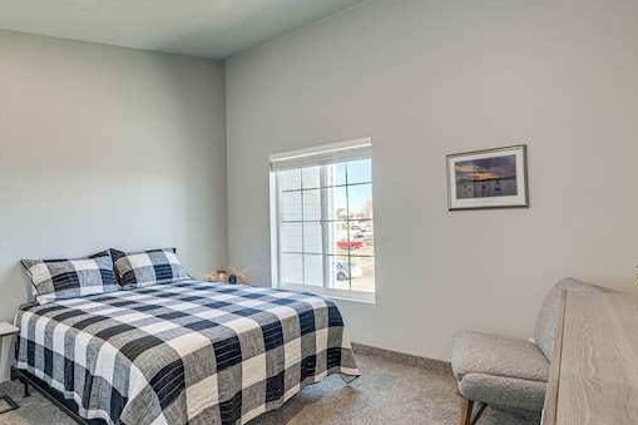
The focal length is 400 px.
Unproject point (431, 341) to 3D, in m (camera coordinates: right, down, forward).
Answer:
(0.87, 1.00, 3.16)

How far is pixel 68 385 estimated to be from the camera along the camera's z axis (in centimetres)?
223

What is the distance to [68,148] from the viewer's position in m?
3.39

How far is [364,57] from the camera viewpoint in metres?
3.52

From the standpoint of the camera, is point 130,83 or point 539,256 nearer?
point 539,256

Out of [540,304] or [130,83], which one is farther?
[130,83]

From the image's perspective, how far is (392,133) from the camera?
132 inches

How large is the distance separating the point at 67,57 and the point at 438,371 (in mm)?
4038

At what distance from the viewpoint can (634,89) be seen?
242 cm

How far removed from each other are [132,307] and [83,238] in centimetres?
121

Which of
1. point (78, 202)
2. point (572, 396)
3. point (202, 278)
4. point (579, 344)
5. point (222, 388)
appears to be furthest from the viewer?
point (202, 278)

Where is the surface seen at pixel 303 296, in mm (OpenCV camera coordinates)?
(-114, 612, 2922)

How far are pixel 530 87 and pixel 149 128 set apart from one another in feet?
10.9

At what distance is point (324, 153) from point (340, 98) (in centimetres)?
52

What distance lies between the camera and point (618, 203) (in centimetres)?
247

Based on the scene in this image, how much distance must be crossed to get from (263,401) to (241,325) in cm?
45

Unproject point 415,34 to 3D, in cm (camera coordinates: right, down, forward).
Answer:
(76, -142, 324)

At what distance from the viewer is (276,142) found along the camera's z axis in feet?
13.7

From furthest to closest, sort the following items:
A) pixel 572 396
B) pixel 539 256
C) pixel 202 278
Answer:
1. pixel 202 278
2. pixel 539 256
3. pixel 572 396

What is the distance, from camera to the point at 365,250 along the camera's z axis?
365cm

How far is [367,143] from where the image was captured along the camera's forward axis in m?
3.49

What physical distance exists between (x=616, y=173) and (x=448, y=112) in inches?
44.3

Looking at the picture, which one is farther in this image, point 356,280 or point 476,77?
point 356,280
